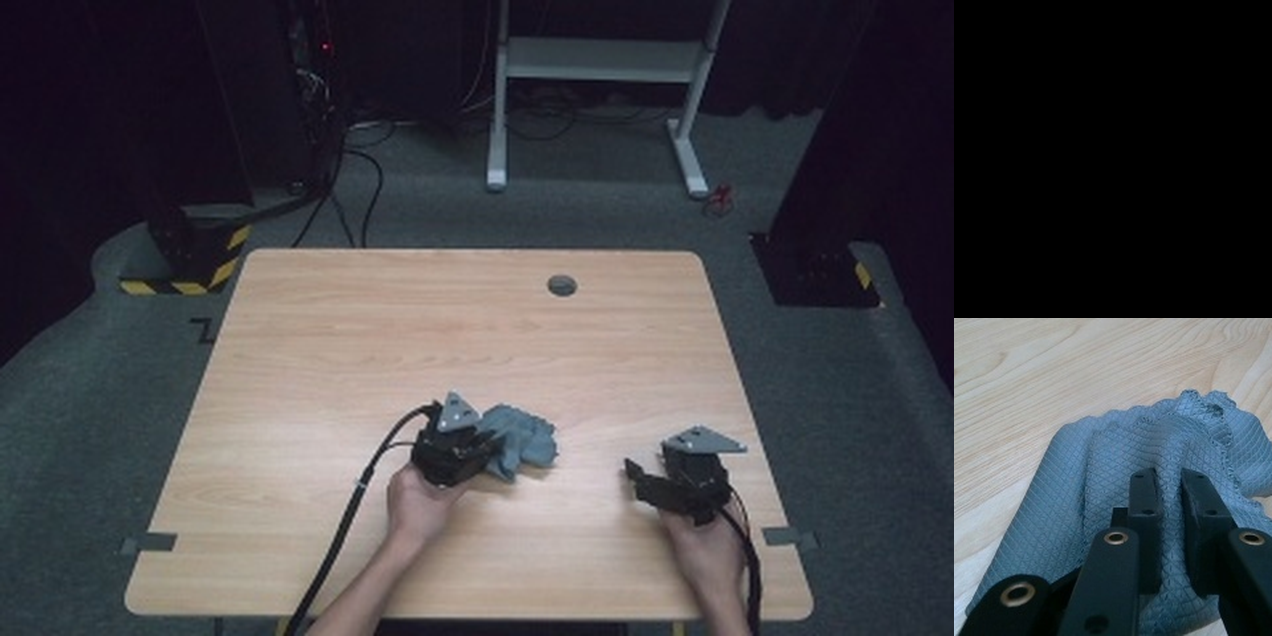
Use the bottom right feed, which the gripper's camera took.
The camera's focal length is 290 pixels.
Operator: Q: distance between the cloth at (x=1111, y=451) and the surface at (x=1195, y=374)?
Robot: about 4.5 inches
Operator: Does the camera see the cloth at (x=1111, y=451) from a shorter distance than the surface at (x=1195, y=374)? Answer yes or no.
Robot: yes
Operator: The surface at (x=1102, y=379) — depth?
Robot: about 7.7 inches
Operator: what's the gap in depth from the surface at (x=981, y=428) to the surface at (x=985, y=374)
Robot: about 1.0 inches
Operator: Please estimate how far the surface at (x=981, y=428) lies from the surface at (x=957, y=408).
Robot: about 0.8 inches
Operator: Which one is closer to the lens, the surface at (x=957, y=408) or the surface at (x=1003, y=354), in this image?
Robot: the surface at (x=957, y=408)
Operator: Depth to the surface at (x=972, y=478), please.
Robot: about 5.7 inches
